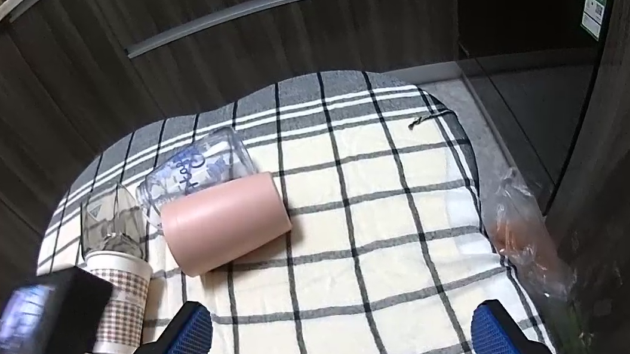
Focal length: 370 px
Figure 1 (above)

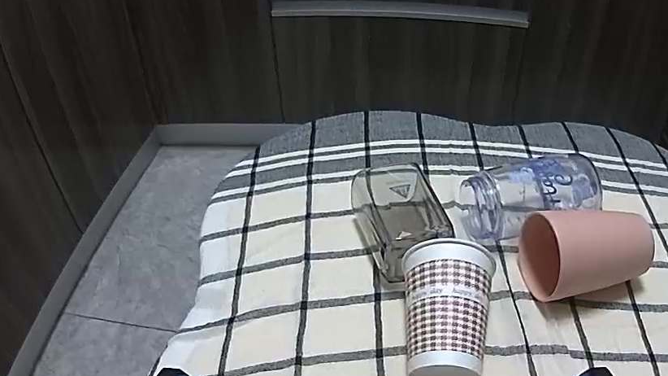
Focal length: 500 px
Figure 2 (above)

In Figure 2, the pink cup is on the right.
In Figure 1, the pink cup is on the left.
